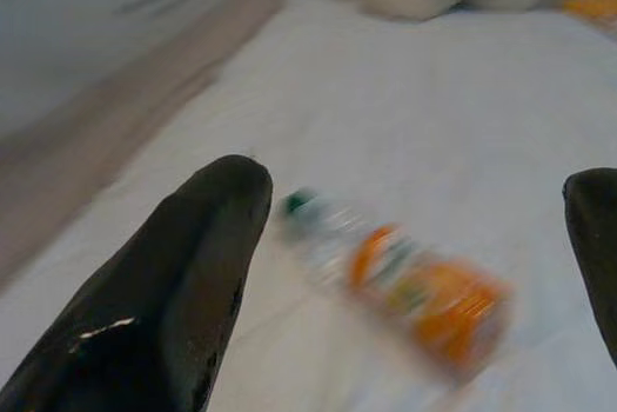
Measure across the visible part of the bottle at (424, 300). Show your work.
Physical size ≈ 17.4 cm
Edges: (296, 232), (498, 340)
Size in the image = √((498 - 296)² + (340 - 232)²) = 229 px
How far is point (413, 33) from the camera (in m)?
0.90
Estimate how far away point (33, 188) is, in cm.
40.8
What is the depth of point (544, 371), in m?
0.30
